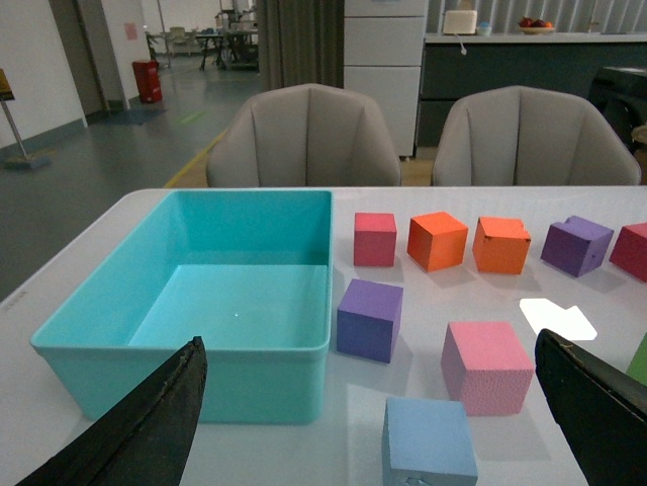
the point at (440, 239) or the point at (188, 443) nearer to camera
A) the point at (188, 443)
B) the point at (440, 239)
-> A)
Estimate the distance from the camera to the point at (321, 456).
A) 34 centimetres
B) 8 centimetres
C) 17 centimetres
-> A)
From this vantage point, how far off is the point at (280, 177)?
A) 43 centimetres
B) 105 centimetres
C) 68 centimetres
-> B)
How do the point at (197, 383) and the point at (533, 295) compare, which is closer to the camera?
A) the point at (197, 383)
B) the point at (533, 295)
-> A)
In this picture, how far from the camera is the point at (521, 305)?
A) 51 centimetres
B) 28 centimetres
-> A)
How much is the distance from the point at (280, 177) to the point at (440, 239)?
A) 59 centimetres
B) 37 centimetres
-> A)
